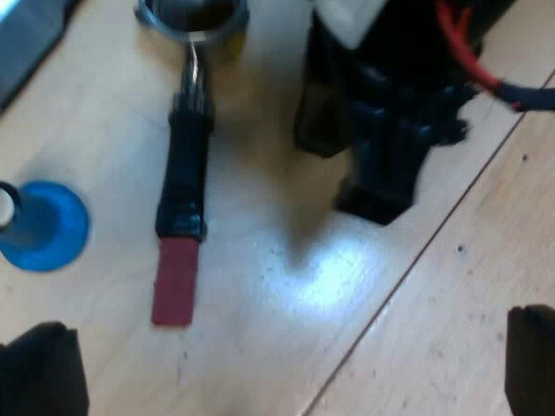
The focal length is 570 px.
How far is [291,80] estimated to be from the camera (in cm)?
35.2

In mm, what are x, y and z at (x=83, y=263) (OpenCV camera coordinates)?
(-110, 32, 329)

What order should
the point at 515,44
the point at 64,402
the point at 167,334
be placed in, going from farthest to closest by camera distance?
the point at 515,44 > the point at 167,334 > the point at 64,402

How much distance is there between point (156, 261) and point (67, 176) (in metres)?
0.07

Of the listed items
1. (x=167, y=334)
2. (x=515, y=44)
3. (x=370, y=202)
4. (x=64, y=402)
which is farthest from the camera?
(x=515, y=44)

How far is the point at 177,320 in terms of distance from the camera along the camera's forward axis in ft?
0.98

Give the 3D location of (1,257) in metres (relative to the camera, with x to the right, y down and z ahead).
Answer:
(-0.156, 0.028, 0.329)

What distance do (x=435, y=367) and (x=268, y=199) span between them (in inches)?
5.33

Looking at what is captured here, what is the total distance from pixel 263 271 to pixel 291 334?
0.04 metres

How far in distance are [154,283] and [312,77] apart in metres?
0.17

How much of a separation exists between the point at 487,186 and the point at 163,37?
21.5 centimetres

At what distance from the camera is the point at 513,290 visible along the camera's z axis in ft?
1.09

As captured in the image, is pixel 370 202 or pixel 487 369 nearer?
pixel 370 202

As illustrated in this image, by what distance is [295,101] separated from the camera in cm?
35.0

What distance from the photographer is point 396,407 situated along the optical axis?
0.32m

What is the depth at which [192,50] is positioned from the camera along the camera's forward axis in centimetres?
32.5

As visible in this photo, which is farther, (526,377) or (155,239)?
(155,239)

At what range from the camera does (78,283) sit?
32.7cm

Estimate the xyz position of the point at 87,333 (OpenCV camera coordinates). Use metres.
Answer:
(-0.106, 0.070, 0.322)

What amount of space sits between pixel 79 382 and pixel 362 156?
10.9 cm

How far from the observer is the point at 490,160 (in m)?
0.35

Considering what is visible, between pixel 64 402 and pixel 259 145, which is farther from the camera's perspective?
pixel 259 145

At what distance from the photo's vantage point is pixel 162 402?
31.6cm
